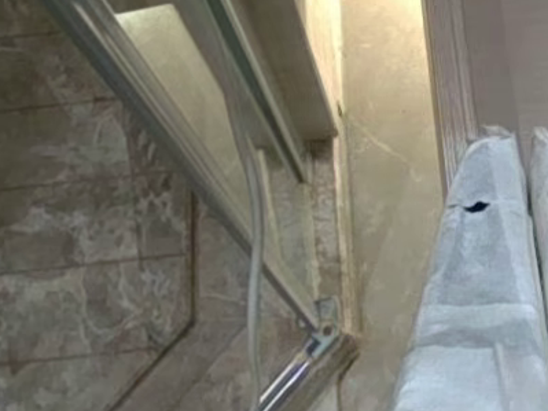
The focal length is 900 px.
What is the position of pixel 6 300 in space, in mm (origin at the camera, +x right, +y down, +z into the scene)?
(-215, 78, 780)

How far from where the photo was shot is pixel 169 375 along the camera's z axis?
0.730 metres

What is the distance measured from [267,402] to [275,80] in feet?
0.801

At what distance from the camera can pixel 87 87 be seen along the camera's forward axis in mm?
846

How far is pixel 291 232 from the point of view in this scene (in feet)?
2.454

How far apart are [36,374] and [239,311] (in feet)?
0.540

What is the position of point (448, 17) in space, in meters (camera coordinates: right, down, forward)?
(0.080, -0.088, 0.407)

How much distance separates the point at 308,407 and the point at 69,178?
0.291 meters

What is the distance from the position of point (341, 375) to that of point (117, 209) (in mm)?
240

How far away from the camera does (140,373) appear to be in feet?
2.412

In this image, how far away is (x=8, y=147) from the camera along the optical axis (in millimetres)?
836

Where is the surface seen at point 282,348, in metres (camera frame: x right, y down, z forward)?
(0.007, 0.113, 0.710)

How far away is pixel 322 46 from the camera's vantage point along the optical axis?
697mm

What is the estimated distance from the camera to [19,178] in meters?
0.823

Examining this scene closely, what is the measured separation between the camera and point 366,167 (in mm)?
795

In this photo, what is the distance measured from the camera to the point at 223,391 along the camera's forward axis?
0.714m
